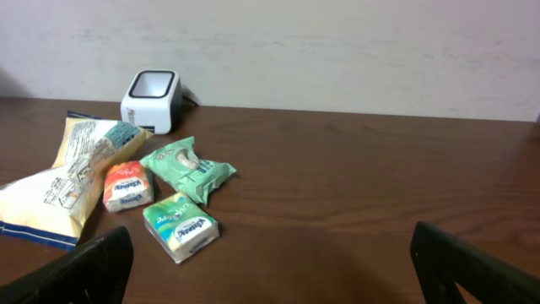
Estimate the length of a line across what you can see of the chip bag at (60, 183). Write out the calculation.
Actual span ≈ 18.4 cm
Opposite edges: (24, 237), (104, 120)
Apparent span = √((104 − 24)² + (237 − 120)²) = 142 px
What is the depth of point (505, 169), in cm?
41.8
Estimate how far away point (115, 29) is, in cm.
55.3
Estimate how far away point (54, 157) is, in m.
0.432
